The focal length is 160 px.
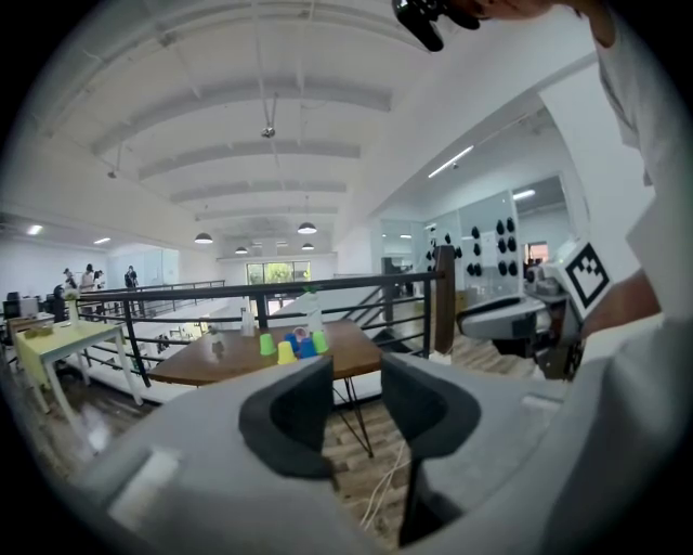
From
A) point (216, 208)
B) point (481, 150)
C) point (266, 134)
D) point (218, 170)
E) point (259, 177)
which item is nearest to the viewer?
point (266, 134)

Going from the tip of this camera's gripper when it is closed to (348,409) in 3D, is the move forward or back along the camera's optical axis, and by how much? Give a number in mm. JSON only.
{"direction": "forward", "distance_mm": 1049}

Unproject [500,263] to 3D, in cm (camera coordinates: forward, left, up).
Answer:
(241.7, -268.9, 20.4)

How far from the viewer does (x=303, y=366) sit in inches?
3.08

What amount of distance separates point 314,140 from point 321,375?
4.027m

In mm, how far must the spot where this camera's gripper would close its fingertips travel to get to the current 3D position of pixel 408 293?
4425

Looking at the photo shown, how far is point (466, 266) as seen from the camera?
3.212 m

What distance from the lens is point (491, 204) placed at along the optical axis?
2447 mm

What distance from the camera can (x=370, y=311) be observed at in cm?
290.2

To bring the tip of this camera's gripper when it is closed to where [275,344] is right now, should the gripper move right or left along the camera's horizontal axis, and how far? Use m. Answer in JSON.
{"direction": "left", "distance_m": 0.412}

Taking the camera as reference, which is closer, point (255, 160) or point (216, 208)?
point (255, 160)

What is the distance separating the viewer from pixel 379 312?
2901 mm

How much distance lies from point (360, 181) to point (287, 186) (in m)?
2.167

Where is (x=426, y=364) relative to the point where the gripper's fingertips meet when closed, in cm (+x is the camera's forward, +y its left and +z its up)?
(-3.6, -2.9, 0.7)

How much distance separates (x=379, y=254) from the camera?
4.015m

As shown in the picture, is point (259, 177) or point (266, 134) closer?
point (266, 134)

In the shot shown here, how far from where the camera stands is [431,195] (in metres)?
3.816

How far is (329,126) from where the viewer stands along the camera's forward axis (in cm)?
244.7

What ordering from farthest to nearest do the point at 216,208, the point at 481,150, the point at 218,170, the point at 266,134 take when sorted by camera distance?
the point at 216,208 > the point at 218,170 > the point at 481,150 > the point at 266,134

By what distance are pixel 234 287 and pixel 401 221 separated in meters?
4.236

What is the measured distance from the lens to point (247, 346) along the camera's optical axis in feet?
2.346

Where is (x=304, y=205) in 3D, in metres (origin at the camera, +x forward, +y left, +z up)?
(5.241, 1.709, 2.395)

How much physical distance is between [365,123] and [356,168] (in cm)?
141.1

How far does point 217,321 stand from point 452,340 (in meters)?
2.222

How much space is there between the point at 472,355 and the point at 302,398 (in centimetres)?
236.5

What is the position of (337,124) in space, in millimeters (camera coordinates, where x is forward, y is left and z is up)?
(2407, 324, 2827)
